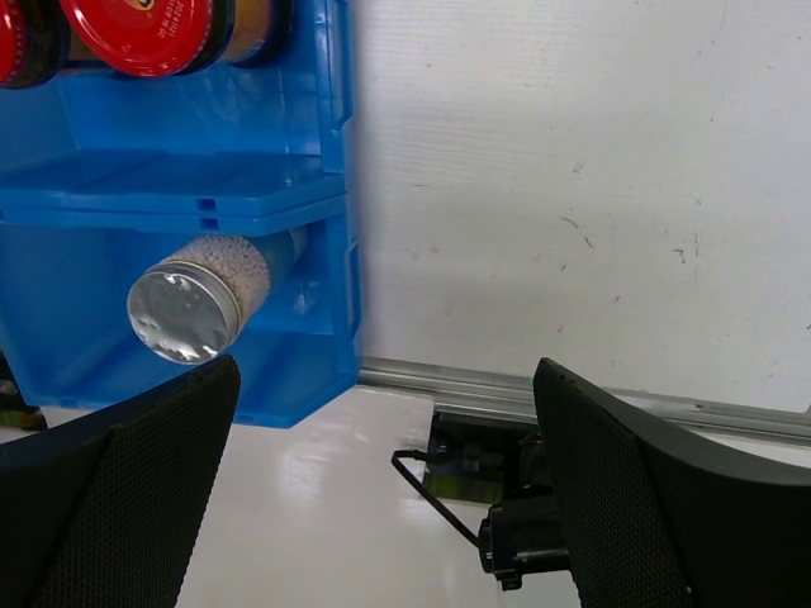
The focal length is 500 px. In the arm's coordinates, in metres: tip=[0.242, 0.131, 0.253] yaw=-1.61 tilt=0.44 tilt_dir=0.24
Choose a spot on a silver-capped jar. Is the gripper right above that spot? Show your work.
Silver-capped jar: pixel (193, 303)
Going straight down, the gripper lands at: (442, 187)
Error right in the picture ≈ -0.117 m
Error up in the picture ≈ -0.029 m
Picture right, in the arm's axes = (cos(yaw), sin(yaw)) = (cos(-1.61), sin(-1.61)) = (-0.039, -0.999)
Picture up, in the arm's axes = (-sin(yaw), cos(yaw)) = (0.999, -0.039)
Move = error right × picture right + error up × picture up = -0.117 × (-0.039, -0.999) + (-0.029) × (0.999, -0.039) = (-0.024, 0.118) m
New position = tip + move = (0.242, 0.131) + (-0.024, 0.118) = (0.218, 0.249) m
Length of the move = √((-0.024)² + 0.118²) = 0.120 m
Lined up (within 0.02 m)? 0.120 ≥ 0.02, so no
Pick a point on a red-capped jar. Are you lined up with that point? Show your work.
Red-capped jar: pixel (147, 38)
Going straight down, the gripper lands at: (442, 187)
Error right in the picture ≈ -0.121 m
Error up in the picture ≈ 0.092 m
Picture right, in the arm's axes = (cos(yaw), sin(yaw)) = (cos(-1.61), sin(-1.61)) = (-0.039, -0.999)
Picture up, in the arm's axes = (-sin(yaw), cos(yaw)) = (0.999, -0.039)
Move = error right × picture right + error up × picture up = -0.121 × (-0.039, -0.999) + 0.092 × (0.999, -0.039) = (0.097, 0.117) m
New position = tip + move = (0.242, 0.131) + (0.097, 0.117) = (0.339, 0.248) m
Length of the move = √(0.097² + 0.117²) = 0.152 m
Lined up (within 0.02 m)? 0.152 ≥ 0.02, so no
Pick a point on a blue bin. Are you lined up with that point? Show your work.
Blue bin: pixel (122, 167)
Going straight down, the gripper lands at: (442, 187)
Error right in the picture ≈ -0.211 m
Error up in the picture ≈ 0.020 m
Picture right, in the arm's axes = (cos(yaw), sin(yaw)) = (cos(-1.61), sin(-1.61)) = (-0.039, -0.999)
Picture up, in the arm's axes = (-sin(yaw), cos(yaw)) = (0.999, -0.039)
Move = error right × picture right + error up × picture up = -0.211 × (-0.039, -0.999) + 0.020 × (0.999, -0.039) = (0.028, 0.210) m
New position = tip + move = (0.242, 0.131) + (0.028, 0.210) = (0.270, 0.341) m
Length of the move = √(0.028² + 0.210²) = 0.212 m
Lined up (within 0.02 m)? 0.212 ≥ 0.02, so no
